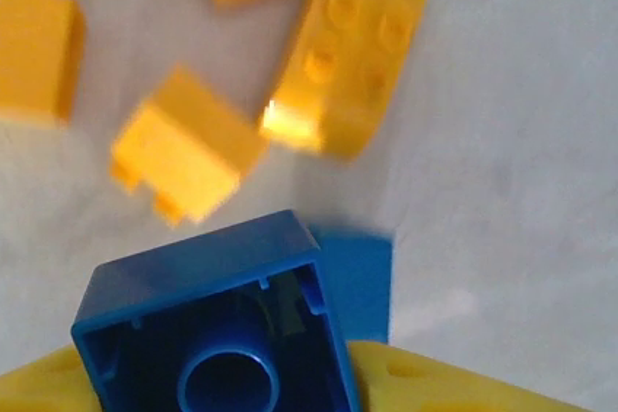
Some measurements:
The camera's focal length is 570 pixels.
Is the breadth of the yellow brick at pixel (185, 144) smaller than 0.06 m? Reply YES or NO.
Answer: YES
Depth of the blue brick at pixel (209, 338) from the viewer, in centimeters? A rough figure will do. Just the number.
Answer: 8
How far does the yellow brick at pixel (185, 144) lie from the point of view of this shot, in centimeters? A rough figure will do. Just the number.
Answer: 14
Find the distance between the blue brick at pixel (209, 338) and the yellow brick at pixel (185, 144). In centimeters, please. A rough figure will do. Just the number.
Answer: 7
